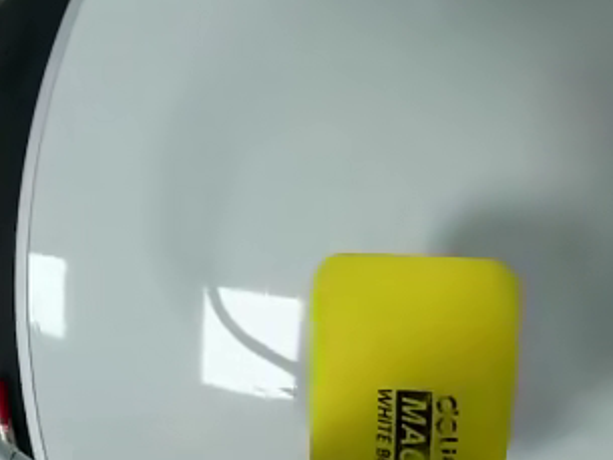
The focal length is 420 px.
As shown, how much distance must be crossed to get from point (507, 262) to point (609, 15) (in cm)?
13.7

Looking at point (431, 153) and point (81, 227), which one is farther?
point (81, 227)

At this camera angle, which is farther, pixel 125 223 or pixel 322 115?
pixel 125 223

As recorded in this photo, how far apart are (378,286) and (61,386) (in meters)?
0.253

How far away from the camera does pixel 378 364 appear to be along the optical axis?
0.085 metres

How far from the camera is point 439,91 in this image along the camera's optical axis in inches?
6.81

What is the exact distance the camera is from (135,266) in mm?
217

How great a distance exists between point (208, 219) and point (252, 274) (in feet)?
0.116

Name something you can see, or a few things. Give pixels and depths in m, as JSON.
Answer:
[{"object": "yellow eraser", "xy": [417, 410], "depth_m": 0.081}]

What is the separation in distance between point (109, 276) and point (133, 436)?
9.4 centimetres

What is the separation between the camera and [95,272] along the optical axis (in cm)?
22.7

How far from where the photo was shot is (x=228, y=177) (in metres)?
0.201

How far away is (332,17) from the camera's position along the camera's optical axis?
19.0 centimetres

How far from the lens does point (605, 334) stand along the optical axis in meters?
0.145

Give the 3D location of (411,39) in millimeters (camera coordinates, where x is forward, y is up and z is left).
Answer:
(178, 89, -43)

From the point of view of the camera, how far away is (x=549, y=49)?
0.519 feet

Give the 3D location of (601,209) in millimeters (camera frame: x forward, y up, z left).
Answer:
(149, 13, -123)

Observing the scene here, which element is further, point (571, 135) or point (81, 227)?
point (81, 227)
